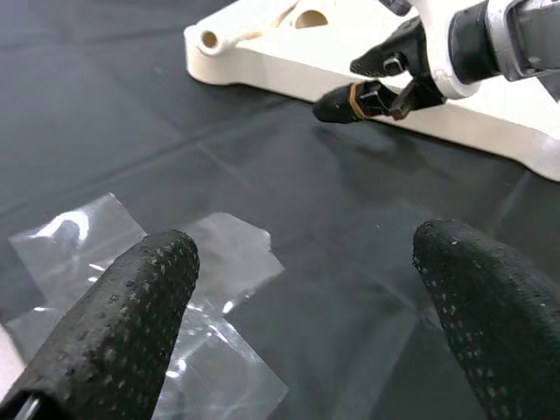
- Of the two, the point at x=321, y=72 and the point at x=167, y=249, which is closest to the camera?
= point at x=167, y=249
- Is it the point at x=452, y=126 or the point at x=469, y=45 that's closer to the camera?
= point at x=469, y=45
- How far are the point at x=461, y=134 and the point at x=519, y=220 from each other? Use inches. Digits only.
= 3.5
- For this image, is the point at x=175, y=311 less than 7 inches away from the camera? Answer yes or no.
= Yes.
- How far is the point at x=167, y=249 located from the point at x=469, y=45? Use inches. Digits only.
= 8.4
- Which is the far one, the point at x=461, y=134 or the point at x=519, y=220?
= point at x=461, y=134
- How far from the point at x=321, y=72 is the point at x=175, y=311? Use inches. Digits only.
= 10.2
